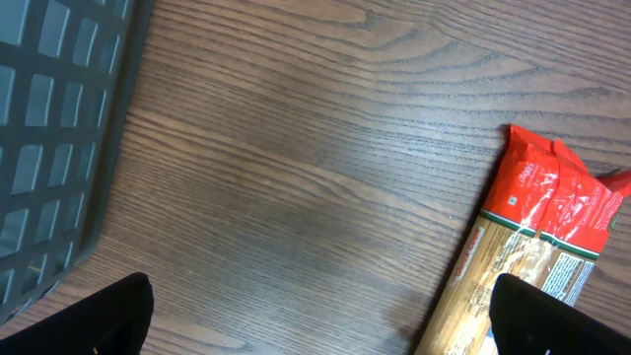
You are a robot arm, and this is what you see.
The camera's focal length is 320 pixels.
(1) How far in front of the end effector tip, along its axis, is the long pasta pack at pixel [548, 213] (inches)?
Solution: around 4.3 inches
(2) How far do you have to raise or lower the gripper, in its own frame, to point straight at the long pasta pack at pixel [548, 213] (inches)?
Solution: down 1.7 inches
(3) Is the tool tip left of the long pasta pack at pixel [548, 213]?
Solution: yep
